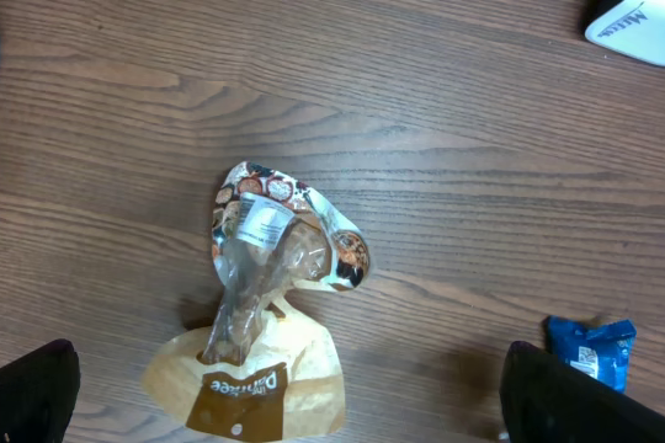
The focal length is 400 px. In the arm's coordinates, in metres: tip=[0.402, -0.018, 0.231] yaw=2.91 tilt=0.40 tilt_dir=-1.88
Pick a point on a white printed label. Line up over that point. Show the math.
White printed label: pixel (264, 219)
Spot straight below the gripper: (273, 255)
Offset right in the image ≈ -0.008 m
Offset up in the image ≈ 0.024 m
Image right, in the arm's axes = (cos(yaw), sin(yaw)) = (cos(2.91), sin(2.91)) = (-0.973, 0.230)
Image up, in the arm's axes = (-sin(yaw), cos(yaw)) = (-0.230, -0.973)
Move = offset right · image right + offset up · image up = -0.008 · (-0.973, 0.230) + 0.024 · (-0.230, -0.973) = (0.002, -0.025) m
New position = tip + move = (0.402, -0.018) + (0.002, -0.025) = (0.404, -0.043) m
Length of the move = √(0.002² + (-0.025)²) = 0.025 m
Lined up before the move (within 0.02 m)? 0.025 ≥ 0.02, so no
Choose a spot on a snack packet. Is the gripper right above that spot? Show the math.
Snack packet: pixel (241, 377)
Spot straight below the gripper: (273, 255)
Offset right in the image ≈ -0.023 m
Offset up in the image ≈ -0.090 m
Image right, in the arm's axes = (cos(yaw), sin(yaw)) = (cos(2.91), sin(2.91)) = (-0.973, 0.230)
Image up, in the arm's axes = (-sin(yaw), cos(yaw)) = (-0.230, -0.973)
Move = offset right · image right + offset up · image up = -0.023 · (-0.973, 0.230) + (-0.090) · (-0.230, -0.973) = (0.043, 0.082) m
New position = tip + move = (0.402, -0.018) + (0.043, 0.082) = (0.445, 0.064) m
Length of the move = √(0.043² + 0.082²) = 0.093 m
Lined up (within 0.02 m)? 0.093 ≥ 0.02, so no
